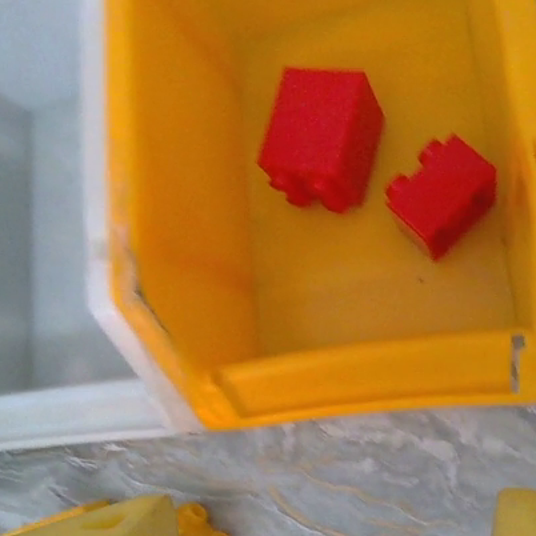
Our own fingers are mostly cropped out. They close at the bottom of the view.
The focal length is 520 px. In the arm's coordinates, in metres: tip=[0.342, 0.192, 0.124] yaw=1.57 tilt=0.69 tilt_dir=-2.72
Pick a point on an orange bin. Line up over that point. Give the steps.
Orange bin: pixel (528, 200)
Where the gripper would land: (427, 463)
Error right in the picture ≈ 0.039 m
Error up in the picture ≈ 0.066 m
Picture right, in the arm's axes = (cos(yaw), sin(yaw)) = (cos(1.57), sin(1.57)) = (0.001, 1.000)
Picture up, in the arm's axes = (-sin(yaw), cos(yaw)) = (-1.000, 0.001)
Move = error right · picture right + error up · picture up = 0.039 · (0.001, 1.000) + 0.066 · (-1.000, 0.001) = (-0.066, 0.039) m
New position = tip + move = (0.342, 0.192) + (-0.066, 0.039) = (0.276, 0.231) m
Length of the move = √((-0.066)² + 0.039²) = 0.077 m
Lined up before the move (within 0.02 m)? 0.077 ≥ 0.02, so no
